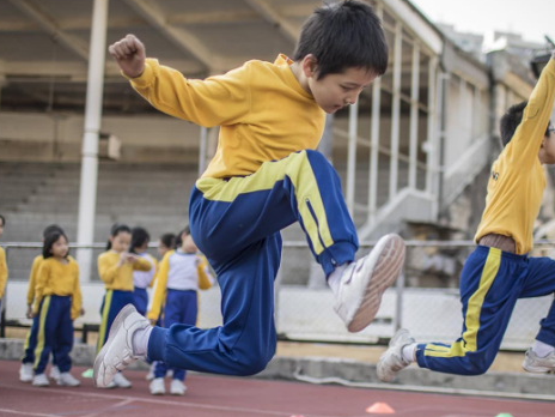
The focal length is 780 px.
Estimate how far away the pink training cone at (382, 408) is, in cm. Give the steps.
Edges: (365, 410), (394, 410)
True span ~ 27.3 cm
Span in the image = 394 - 365 = 29 px
Depth = focal length * true span / span in the image = 780 * 27.3 / 29 = 734.3 cm
